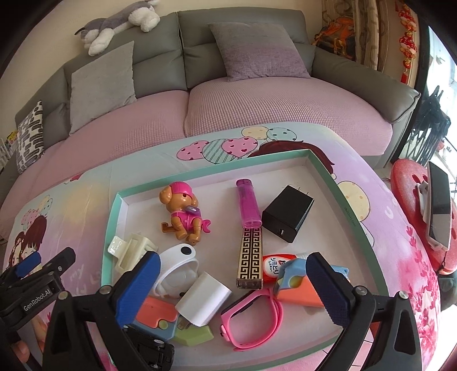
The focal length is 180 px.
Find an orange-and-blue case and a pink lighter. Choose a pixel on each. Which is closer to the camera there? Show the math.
Orange-and-blue case: pixel (300, 288), depth ≈ 12.5 cm
Pink lighter: pixel (248, 202), depth ≈ 19.5 cm
Compare the depths: 12.5 < 19.5
Closer: orange-and-blue case
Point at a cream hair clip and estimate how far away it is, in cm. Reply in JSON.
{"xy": [130, 251], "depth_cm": 16.5}
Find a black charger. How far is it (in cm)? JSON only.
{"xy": [288, 217], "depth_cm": 16.8}
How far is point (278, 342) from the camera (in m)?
0.122
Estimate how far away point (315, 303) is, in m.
0.122
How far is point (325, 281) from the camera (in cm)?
7.7
